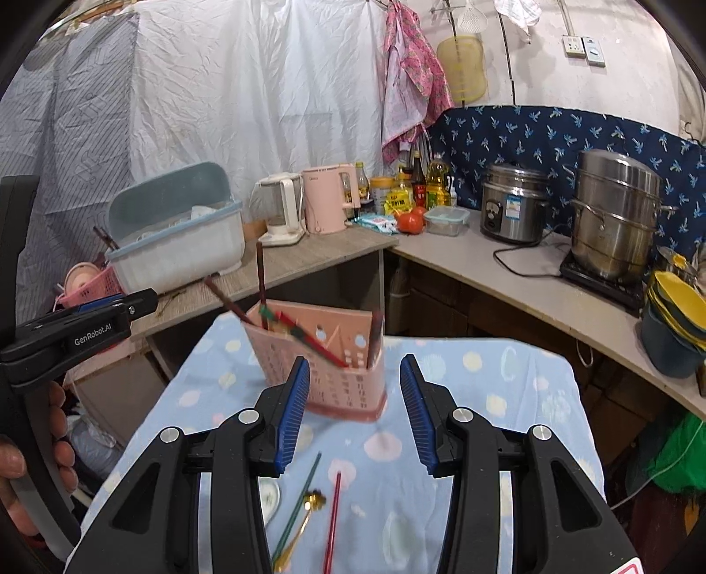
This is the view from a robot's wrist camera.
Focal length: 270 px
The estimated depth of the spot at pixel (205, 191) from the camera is 71.5 centimeters.
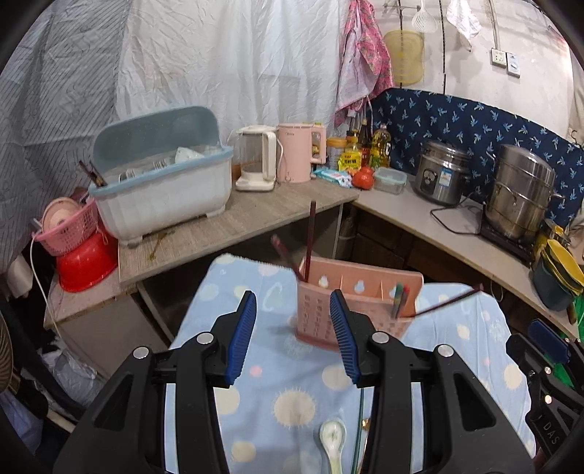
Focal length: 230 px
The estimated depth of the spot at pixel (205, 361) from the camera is 6.6 centimeters.
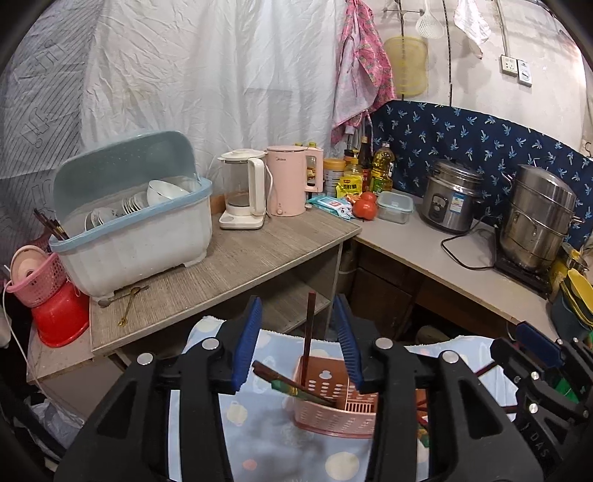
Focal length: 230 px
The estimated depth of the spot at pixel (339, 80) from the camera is 91.4 centimeters.
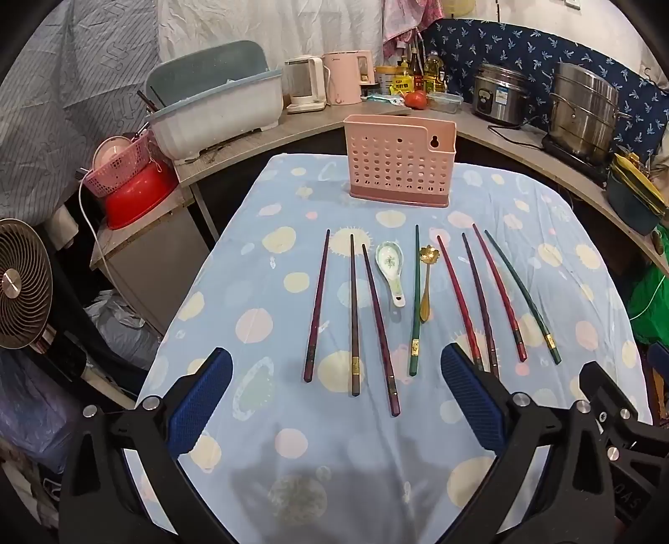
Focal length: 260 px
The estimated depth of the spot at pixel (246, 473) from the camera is 17.2 centimeters.
